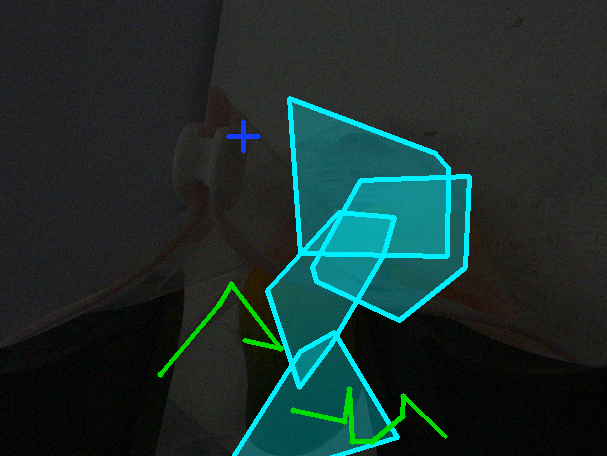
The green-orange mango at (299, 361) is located 3.6 cm from the end effector's fingertips.
